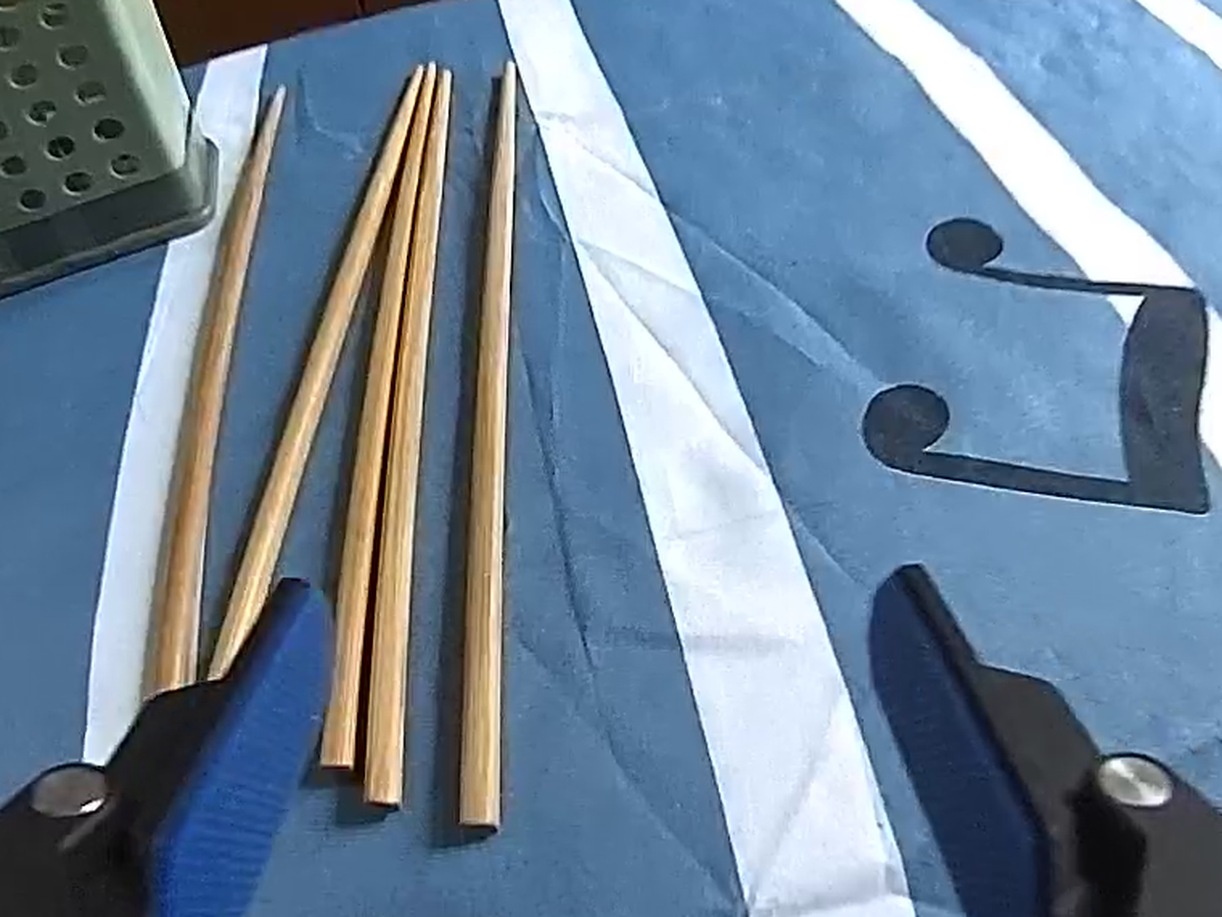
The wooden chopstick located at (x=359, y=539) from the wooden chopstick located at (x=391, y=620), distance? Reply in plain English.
Close to 2.3 centimeters.
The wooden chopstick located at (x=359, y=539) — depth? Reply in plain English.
It's roughly 21.2 centimeters from the lens.
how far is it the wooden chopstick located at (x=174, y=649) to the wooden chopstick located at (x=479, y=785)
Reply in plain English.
Approximately 7.7 centimeters.
